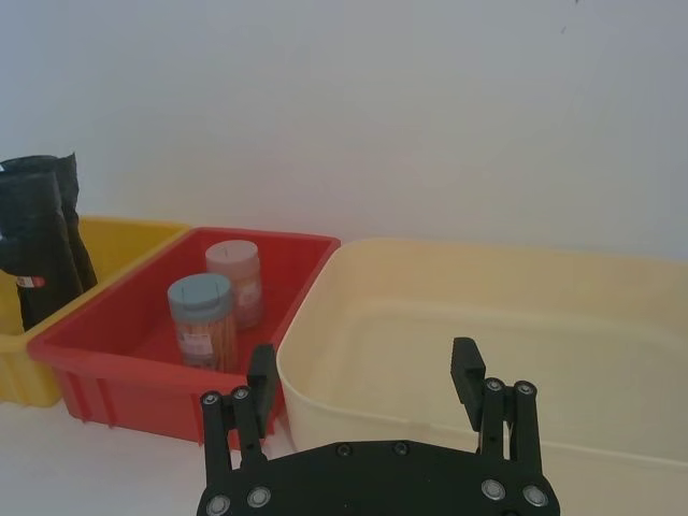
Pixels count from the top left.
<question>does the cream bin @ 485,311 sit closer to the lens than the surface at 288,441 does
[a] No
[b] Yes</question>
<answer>a</answer>
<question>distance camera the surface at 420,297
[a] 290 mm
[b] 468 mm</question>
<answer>b</answer>
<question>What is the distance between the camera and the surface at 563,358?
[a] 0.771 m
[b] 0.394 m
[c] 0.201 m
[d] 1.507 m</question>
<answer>b</answer>
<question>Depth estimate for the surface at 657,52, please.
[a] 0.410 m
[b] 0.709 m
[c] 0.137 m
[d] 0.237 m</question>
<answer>a</answer>
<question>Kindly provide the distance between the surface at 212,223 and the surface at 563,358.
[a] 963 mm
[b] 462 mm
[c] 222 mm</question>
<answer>b</answer>
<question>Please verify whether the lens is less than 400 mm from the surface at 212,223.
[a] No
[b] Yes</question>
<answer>a</answer>
